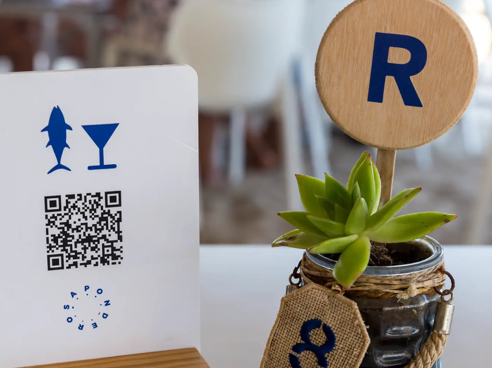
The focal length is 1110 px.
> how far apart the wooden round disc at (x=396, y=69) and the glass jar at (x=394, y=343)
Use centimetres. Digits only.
11.7
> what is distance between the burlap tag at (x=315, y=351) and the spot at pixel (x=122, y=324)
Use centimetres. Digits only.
8.7
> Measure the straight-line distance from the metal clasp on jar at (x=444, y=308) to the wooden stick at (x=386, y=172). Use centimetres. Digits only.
6.8
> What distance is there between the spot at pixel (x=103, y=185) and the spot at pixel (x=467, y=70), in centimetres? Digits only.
16.2
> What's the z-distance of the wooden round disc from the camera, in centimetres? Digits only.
47.1
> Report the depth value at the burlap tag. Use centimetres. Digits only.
46.4
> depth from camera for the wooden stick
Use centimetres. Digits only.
49.1
